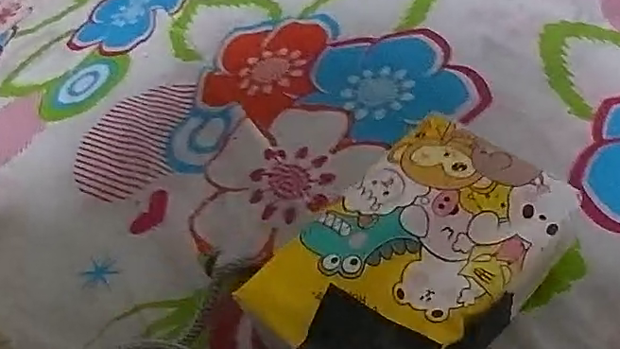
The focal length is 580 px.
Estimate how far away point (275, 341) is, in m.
0.133
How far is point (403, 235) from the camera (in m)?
0.132
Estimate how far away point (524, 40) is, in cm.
21.4
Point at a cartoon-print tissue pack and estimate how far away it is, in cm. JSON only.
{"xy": [453, 226], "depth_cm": 13.3}
